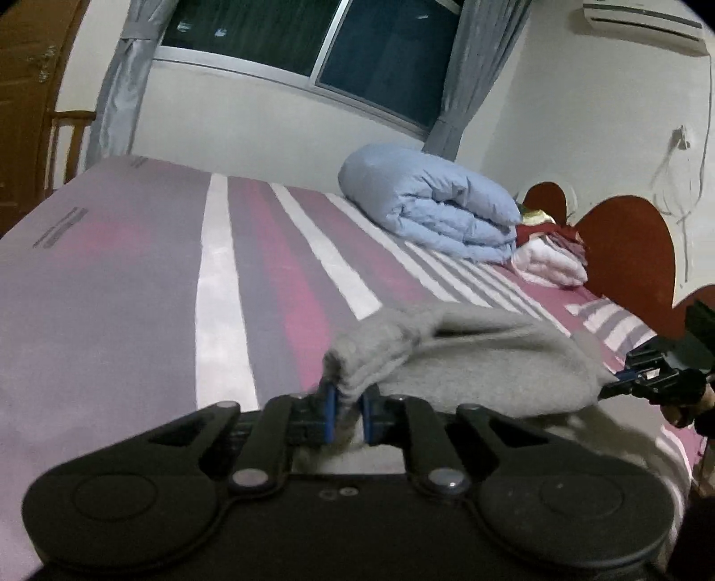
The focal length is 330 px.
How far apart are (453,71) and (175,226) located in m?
1.823

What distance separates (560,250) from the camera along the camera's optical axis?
1.124m

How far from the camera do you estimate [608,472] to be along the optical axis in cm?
5.0

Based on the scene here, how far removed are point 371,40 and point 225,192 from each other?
1.344 meters

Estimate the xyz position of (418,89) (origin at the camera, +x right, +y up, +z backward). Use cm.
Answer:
(39.9, 126.8, -163.4)

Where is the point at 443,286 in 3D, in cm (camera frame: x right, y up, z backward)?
(19.3, 4.0, -68.1)

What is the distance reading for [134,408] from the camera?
0.206 meters

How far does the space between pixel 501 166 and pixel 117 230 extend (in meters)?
2.104

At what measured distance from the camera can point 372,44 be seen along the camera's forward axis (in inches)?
54.74

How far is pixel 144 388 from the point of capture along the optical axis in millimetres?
227

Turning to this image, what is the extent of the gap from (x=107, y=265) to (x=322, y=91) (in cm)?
150.5

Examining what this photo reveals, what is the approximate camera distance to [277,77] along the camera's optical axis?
1296 mm

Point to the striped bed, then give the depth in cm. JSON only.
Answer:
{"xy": [134, 277], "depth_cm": 34.2}

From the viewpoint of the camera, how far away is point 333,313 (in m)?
0.439

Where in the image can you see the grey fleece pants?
(474,358)

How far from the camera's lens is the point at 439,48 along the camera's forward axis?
1.516 metres

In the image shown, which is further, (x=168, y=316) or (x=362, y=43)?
(x=362, y=43)

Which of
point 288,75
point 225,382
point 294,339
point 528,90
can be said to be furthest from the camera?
point 528,90

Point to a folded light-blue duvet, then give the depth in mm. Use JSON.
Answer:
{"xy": [438, 206], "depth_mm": 927}

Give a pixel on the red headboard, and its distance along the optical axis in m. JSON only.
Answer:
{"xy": [626, 250], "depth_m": 1.106}
